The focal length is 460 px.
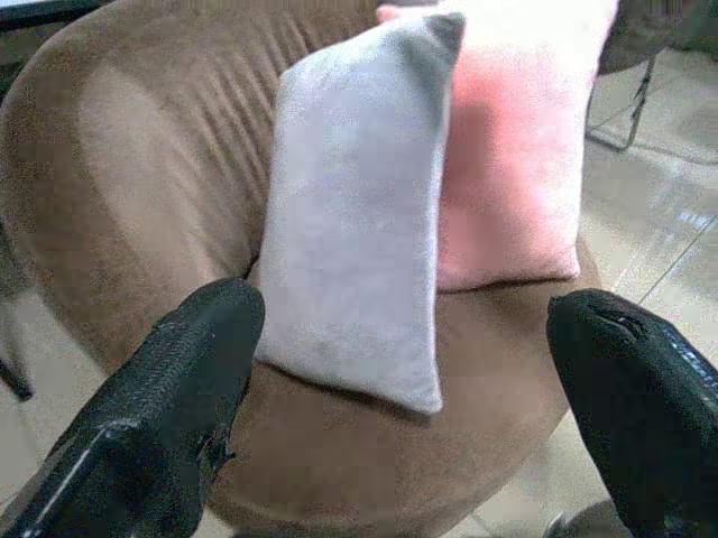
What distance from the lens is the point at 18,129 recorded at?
1.519 ft

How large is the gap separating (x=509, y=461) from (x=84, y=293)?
51.4 cm

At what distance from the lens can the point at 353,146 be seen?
48.3 cm

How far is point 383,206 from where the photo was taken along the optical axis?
19.16 inches

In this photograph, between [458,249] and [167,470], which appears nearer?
[167,470]

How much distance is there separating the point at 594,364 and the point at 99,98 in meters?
0.582

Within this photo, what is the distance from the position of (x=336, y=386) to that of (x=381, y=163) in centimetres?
26.4

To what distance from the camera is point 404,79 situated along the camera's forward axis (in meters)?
0.473

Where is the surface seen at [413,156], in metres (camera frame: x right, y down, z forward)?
(0.052, -0.120, 0.481)

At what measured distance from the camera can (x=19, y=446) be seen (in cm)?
87.7

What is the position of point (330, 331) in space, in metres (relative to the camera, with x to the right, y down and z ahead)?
(-0.037, 0.067, 0.505)

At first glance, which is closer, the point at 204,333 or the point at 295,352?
the point at 204,333

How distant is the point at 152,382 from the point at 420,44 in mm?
483

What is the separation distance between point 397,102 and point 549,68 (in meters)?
0.217

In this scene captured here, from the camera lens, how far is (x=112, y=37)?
0.557 meters

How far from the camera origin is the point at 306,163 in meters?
0.503

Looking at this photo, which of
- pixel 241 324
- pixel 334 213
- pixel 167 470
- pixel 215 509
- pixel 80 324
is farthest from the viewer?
pixel 215 509

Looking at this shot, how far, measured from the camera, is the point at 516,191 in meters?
0.594

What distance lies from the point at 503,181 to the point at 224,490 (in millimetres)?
505

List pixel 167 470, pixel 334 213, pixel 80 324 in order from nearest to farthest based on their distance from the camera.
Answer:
pixel 167 470 < pixel 80 324 < pixel 334 213

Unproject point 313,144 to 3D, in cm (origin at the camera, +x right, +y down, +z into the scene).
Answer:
(-5.5, -13.8, 50.0)

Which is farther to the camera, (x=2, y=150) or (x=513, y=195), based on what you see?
(x=513, y=195)

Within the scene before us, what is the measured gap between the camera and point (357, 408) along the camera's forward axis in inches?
22.60
